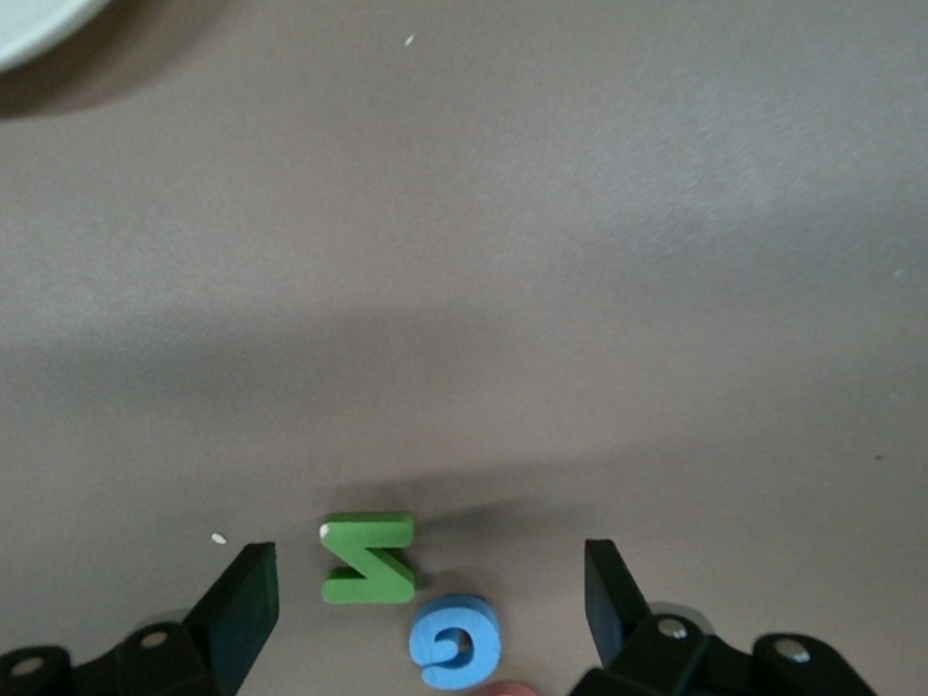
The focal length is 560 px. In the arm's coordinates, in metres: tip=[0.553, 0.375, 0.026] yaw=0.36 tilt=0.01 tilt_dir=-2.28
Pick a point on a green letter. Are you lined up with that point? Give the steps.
Green letter: at (369, 558)
Spot straight below the gripper: (436, 512)
Error right in the image ≈ -0.022 m
Error up in the image ≈ -0.014 m
Image right, in the arm's axes = (cos(yaw), sin(yaw)) = (cos(0.36), sin(0.36)) = (0.936, 0.352)
Image up, in the arm's axes = (-sin(yaw), cos(yaw)) = (-0.352, 0.936)
Move = error right × image right + error up × image up = -0.022 × (0.936, 0.352) + (-0.014) × (-0.352, 0.936) = (-0.016, -0.021) m
New position = tip + move = (0.553, 0.375) + (-0.016, -0.021) = (0.537, 0.354) m
Length of the move = √((-0.016)² + (-0.021)²) = 0.026 m
Lined up (within 0.02 m)? 0.026 ≥ 0.02, so no
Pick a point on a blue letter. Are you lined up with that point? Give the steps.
Blue letter: at (454, 644)
Spot straight below the gripper: (436, 512)
Error right in the image ≈ 0.006 m
Error up in the image ≈ -0.046 m
Image right, in the arm's axes = (cos(yaw), sin(yaw)) = (cos(0.36), sin(0.36)) = (0.936, 0.352)
Image up, in the arm's axes = (-sin(yaw), cos(yaw)) = (-0.352, 0.936)
Move = error right × image right + error up × image up = 0.006 × (0.936, 0.352) + (-0.046) × (-0.352, 0.936) = (0.022, -0.041) m
New position = tip + move = (0.553, 0.375) + (0.022, -0.041) = (0.575, 0.334) m
Length of the move = √(0.022² + (-0.041)²) = 0.047 m
Lined up (within 0.02 m)? 0.047 ≥ 0.02, so no
